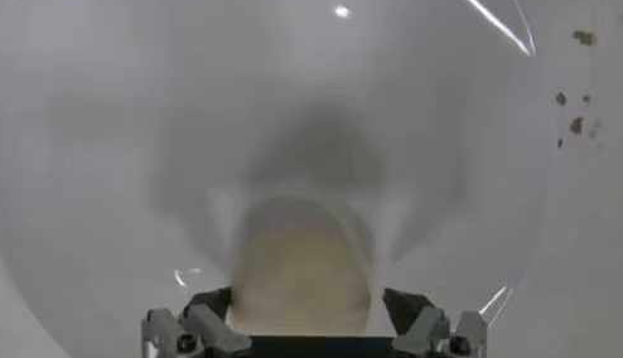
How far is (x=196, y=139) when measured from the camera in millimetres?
239

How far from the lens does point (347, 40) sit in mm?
249

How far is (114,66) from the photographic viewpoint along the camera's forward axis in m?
0.23

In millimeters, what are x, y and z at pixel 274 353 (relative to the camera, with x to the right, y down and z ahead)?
(-14, 65, 151)

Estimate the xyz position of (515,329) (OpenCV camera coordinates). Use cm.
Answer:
(13.1, 9.8, 26.8)

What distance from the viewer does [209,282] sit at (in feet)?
0.82

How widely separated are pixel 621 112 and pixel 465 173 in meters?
0.12

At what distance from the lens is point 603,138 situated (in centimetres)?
27.7

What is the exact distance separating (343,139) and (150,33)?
0.415ft

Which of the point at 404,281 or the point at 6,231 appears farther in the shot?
the point at 404,281

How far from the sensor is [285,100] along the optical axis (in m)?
0.25

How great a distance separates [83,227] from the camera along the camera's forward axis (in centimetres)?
22.6

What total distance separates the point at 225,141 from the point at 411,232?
0.13 meters

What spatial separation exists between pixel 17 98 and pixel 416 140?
0.744 ft

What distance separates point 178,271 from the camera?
0.775ft

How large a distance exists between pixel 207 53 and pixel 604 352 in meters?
0.32

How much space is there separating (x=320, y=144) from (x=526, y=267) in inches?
6.05

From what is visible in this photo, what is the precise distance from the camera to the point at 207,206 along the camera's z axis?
0.24m

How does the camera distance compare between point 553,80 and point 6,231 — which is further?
point 553,80

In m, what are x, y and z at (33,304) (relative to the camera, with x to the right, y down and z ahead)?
(-0.154, 0.069, 0.215)
